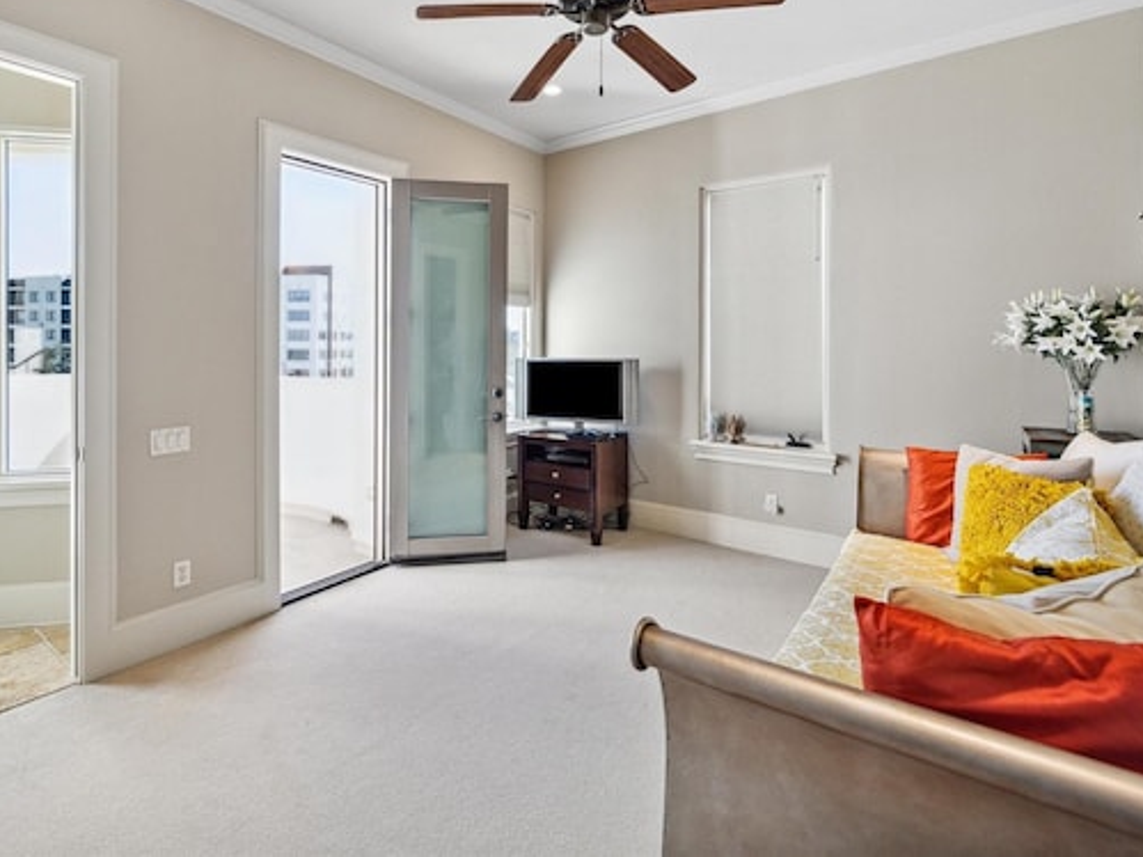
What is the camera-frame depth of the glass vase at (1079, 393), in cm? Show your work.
Opposite edges: (1079, 361), (1079, 433)
Physical size across the view ≈ 31.4 cm
Apparent size = 433 − 361 = 72 px
Focal length ≈ 640 px
Depth = focal length × physical size / apparent size = 640 × 31.4 / 72 = 279.1 cm
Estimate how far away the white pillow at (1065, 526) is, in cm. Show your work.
Opposite edges: (1006, 552), (1137, 553)
Physical size across the view ≈ 36.4 cm
Apparent size = √((1137 − 1006)² + (553 − 552)²) = 131 px
Depth = focal length × physical size / apparent size = 640 × 36.4 / 131 = 177.8 cm
